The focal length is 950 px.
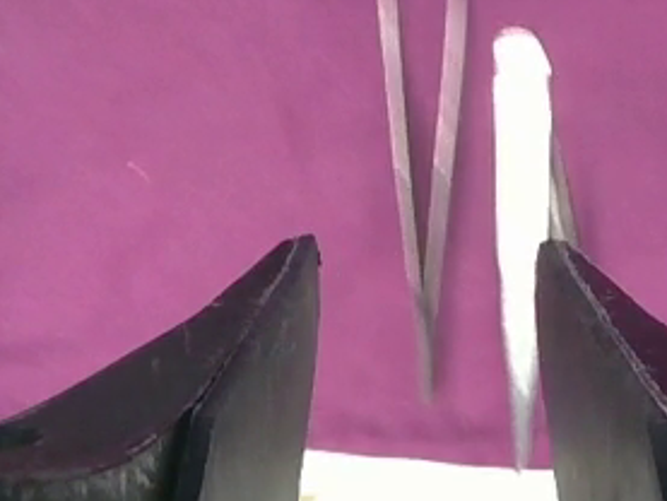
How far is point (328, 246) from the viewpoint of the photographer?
252 millimetres

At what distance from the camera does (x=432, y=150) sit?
0.738ft

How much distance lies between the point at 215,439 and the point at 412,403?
0.202 metres

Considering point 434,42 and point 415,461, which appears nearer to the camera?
point 434,42

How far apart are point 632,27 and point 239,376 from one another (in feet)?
0.450

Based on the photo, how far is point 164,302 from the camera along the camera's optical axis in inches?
11.02

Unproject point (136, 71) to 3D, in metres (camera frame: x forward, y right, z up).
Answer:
(0.232, -0.048, 0.044)

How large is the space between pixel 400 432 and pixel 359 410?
14mm

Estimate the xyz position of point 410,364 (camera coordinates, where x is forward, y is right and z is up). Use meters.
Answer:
(0.271, 0.022, -0.032)

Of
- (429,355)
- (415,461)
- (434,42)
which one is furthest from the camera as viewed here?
(415,461)

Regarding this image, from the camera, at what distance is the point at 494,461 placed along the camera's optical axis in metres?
0.286

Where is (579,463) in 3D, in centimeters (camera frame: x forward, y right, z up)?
(10.5, 2.7, -2.3)

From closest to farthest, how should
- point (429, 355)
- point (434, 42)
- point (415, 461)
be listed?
point (434, 42), point (429, 355), point (415, 461)

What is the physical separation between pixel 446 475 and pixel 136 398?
8.98 inches

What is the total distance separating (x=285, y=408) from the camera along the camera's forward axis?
0.384 ft

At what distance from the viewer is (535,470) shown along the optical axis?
291 millimetres

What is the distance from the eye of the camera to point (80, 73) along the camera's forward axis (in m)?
0.237

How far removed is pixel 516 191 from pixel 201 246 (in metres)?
0.089

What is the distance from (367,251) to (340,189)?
20mm

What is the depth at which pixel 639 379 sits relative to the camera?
8.8 cm

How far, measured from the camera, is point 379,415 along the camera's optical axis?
286 millimetres

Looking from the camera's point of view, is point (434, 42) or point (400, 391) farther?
point (400, 391)
